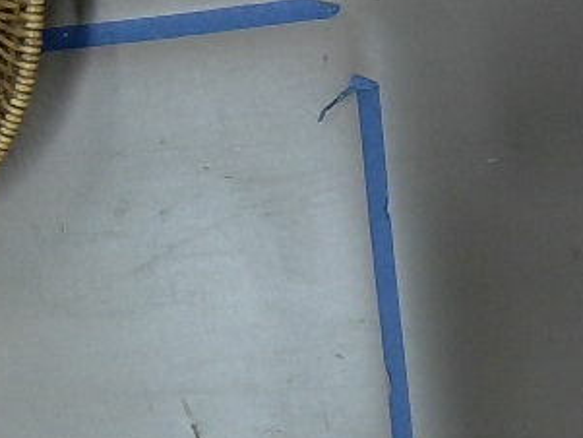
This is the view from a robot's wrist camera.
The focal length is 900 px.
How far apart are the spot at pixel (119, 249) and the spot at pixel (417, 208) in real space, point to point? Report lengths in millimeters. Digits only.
140
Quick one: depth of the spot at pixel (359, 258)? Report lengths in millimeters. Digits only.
411
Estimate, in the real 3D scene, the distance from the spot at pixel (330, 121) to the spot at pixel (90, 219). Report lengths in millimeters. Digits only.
121
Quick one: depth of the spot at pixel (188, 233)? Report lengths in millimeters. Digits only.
420
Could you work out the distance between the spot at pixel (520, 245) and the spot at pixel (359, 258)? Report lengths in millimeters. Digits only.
73
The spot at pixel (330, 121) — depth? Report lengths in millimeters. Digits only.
401
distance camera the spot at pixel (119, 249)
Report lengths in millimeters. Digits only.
426
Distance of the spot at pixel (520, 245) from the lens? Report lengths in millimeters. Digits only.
400
